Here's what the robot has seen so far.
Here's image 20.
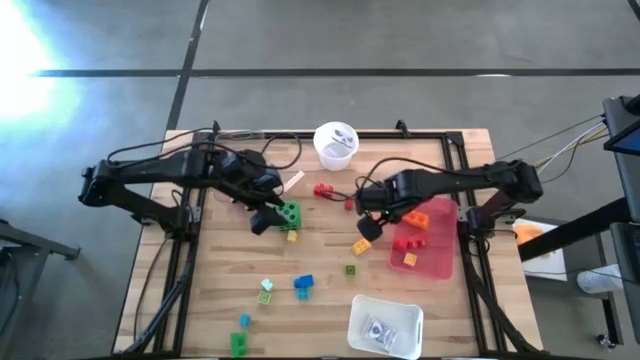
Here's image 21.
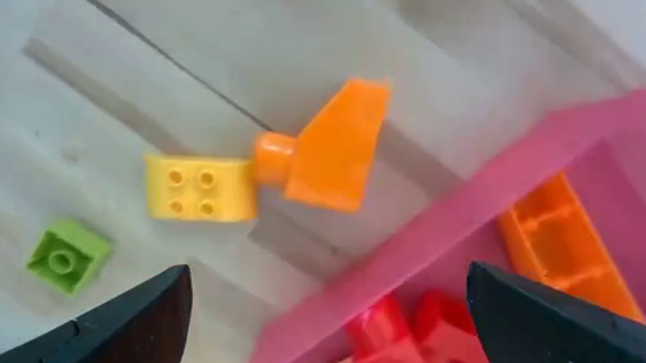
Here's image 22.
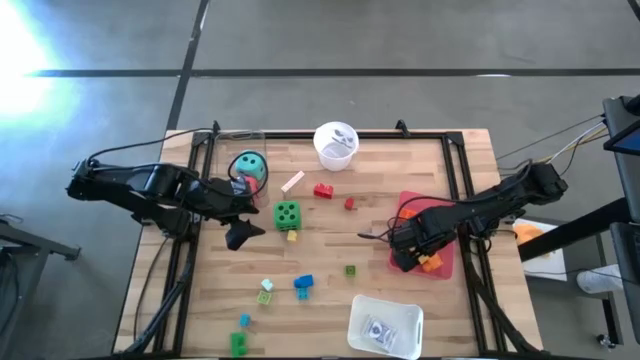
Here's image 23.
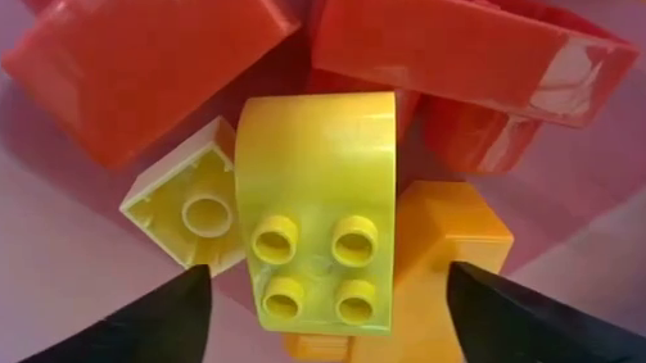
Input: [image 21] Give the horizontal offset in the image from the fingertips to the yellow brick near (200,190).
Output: Looks like 6.3 cm left.
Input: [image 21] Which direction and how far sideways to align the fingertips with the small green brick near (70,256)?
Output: Around 13.8 cm left.
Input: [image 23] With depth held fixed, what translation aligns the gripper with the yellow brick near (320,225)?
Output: 0.6 cm left and 2.5 cm up should do it.
